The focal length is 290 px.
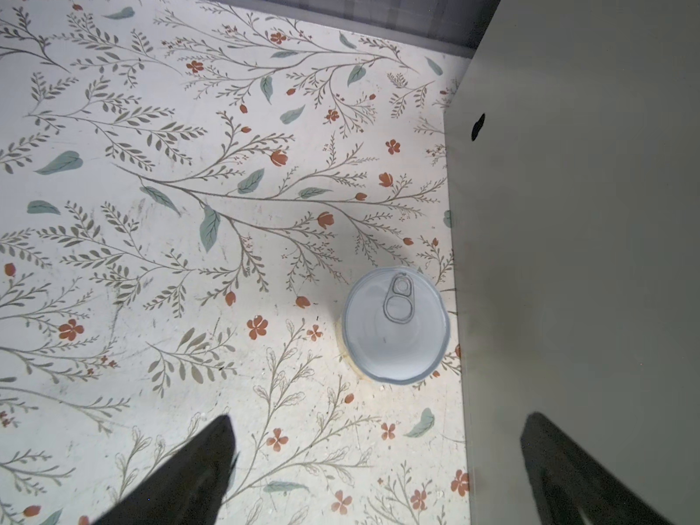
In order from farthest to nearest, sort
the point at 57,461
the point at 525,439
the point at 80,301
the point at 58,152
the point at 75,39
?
the point at 75,39, the point at 58,152, the point at 80,301, the point at 57,461, the point at 525,439

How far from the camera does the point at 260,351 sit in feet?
0.79

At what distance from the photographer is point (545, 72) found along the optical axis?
0.542ft

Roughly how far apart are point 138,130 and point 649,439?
0.40 metres

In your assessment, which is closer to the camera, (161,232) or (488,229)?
(488,229)

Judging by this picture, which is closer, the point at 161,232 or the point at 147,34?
the point at 161,232

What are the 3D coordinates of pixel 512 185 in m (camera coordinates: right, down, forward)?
(0.112, -0.050, 0.192)

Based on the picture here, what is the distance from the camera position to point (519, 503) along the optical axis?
0.543 ft

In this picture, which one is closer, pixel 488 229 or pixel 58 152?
pixel 488 229

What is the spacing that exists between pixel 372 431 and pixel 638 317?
0.614 feet

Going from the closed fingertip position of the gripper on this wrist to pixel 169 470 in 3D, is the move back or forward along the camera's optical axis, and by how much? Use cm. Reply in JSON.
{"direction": "back", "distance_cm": 1.8}

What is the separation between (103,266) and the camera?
250 millimetres

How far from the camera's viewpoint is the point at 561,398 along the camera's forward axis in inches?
5.49

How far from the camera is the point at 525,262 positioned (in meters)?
0.17

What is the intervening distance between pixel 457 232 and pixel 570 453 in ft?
0.72

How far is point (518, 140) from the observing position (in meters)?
0.19

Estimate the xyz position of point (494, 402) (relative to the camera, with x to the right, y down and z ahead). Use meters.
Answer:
(0.101, 0.092, 0.197)

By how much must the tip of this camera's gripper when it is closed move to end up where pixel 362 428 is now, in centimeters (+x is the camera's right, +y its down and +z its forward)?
(0.2, 7.0, 13.5)

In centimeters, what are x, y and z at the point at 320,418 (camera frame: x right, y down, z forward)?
(-2.2, 11.2, 22.9)

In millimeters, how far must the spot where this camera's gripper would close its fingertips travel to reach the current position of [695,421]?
105

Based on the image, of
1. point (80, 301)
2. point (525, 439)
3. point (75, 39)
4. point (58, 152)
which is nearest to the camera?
point (525, 439)

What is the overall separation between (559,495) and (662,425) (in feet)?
0.20

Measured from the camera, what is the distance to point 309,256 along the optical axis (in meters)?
0.27

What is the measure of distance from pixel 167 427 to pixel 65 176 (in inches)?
8.33

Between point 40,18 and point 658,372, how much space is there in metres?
0.53

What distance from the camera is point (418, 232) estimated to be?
28.4cm

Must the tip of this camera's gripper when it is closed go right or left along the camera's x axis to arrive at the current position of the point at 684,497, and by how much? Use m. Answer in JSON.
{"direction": "right", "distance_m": 0.103}
